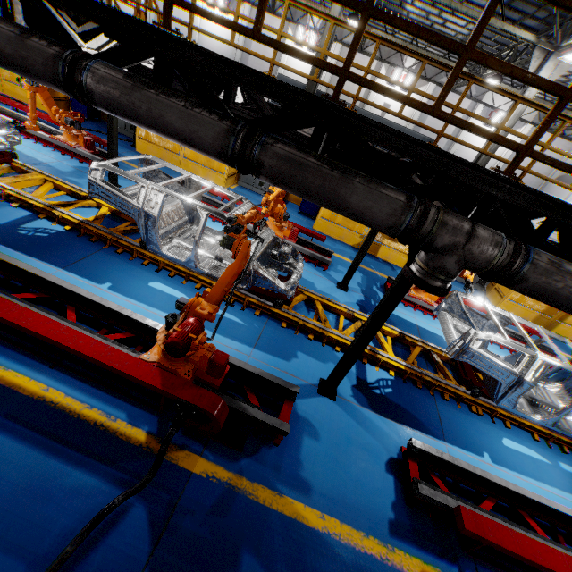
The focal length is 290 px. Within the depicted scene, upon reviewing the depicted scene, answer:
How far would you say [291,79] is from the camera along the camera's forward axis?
16500mm

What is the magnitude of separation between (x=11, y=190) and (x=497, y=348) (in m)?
13.8

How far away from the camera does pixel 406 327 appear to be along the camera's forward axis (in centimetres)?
808

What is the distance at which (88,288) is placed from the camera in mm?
5371

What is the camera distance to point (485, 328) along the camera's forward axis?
704 centimetres

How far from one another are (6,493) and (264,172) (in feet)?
14.0

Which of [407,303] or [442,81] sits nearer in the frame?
[407,303]

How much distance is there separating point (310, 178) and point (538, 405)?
7.68 metres

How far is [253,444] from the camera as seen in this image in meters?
4.14

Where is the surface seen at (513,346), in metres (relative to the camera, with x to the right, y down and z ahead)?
(4.25, 1.13, 5.34)

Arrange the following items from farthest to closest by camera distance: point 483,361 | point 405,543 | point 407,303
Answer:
1. point 407,303
2. point 483,361
3. point 405,543

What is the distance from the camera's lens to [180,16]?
2425 cm

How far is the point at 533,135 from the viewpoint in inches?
111

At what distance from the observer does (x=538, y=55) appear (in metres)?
9.88

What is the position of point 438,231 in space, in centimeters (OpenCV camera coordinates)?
(157, -56, 295)

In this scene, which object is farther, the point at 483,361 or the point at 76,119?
the point at 76,119

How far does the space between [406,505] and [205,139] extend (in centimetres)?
557

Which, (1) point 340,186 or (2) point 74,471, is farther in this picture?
(2) point 74,471

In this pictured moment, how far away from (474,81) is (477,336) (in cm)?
499

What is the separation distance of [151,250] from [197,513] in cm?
473

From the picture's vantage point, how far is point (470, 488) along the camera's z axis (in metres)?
4.77

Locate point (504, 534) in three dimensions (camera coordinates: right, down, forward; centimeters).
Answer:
(283, 323, 371)

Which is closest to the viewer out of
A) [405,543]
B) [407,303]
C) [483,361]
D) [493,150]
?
[405,543]
